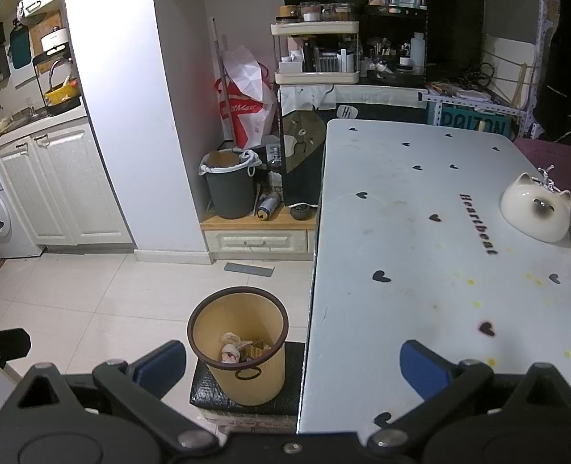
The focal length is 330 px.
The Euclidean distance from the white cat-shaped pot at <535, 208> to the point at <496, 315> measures 27.8 cm.
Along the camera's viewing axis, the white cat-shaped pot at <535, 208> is 54.0 cm out.
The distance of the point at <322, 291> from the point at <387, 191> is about 33.1 cm.
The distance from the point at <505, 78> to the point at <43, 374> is 157.6 cm.
